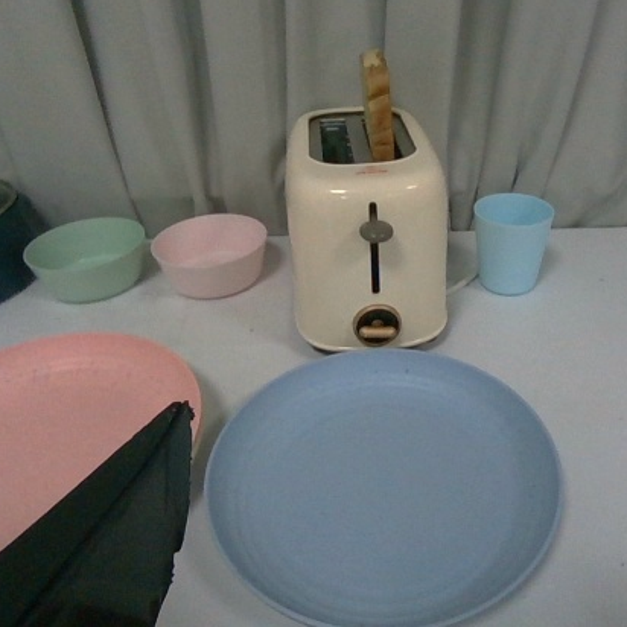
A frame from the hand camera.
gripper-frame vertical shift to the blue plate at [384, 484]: 26 centimetres down.
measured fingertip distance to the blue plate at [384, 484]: 33 centimetres.
